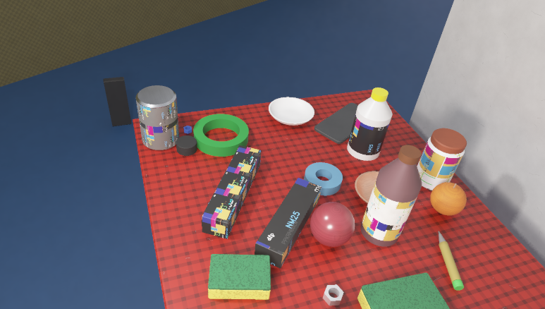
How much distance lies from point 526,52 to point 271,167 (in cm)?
56.6

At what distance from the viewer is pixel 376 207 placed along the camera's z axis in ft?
2.185

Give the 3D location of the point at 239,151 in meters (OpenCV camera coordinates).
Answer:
(-0.063, -0.006, 0.797)

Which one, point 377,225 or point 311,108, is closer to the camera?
point 377,225

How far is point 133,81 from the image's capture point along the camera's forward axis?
273.2cm

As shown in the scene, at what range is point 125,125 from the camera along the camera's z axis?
238.3cm

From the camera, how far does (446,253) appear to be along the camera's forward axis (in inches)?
27.08

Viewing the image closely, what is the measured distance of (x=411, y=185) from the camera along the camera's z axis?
622mm

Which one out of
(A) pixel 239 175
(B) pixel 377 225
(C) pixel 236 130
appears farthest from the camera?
(C) pixel 236 130

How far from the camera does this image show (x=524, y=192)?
906mm

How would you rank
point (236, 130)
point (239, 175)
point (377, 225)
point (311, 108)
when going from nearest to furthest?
point (377, 225)
point (239, 175)
point (236, 130)
point (311, 108)

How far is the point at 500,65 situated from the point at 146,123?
0.755 metres

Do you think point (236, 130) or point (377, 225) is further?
point (236, 130)

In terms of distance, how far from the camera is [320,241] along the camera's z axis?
67.1 centimetres

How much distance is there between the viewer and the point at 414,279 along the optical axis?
0.622 m

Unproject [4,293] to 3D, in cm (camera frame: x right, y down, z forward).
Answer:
(-99.7, 51.6, 156.6)

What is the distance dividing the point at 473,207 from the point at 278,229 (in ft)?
1.281

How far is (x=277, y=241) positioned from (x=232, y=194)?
118 millimetres

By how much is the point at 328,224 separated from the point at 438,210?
236 mm

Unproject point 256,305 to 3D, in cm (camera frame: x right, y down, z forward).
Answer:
(-2.3, 21.8, 60.4)

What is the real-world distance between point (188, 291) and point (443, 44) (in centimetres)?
85.9

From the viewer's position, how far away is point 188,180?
783 millimetres
